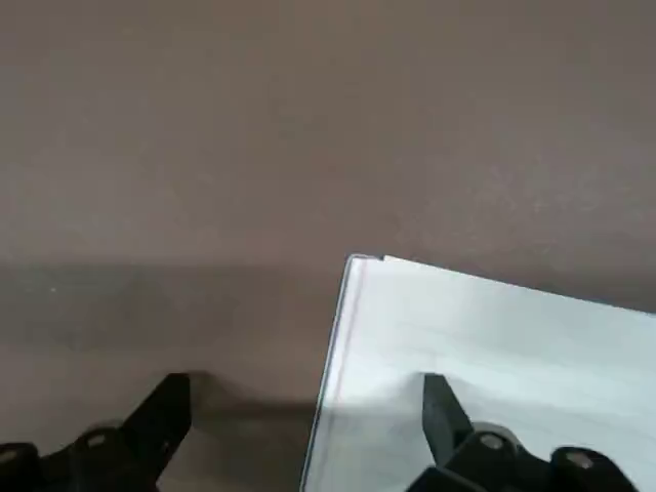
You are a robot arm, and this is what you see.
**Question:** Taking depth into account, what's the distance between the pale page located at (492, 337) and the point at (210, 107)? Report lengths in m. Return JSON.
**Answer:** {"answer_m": 0.134}

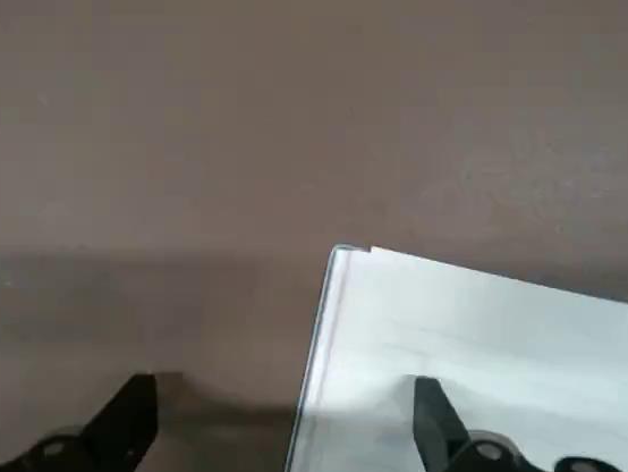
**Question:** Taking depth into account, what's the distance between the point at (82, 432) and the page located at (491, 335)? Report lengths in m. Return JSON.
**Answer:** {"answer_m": 0.120}

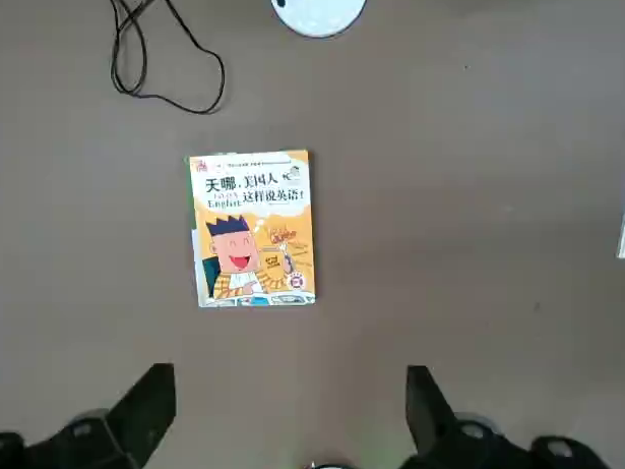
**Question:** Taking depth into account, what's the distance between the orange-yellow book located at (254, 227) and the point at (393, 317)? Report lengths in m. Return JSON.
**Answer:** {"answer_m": 0.274}

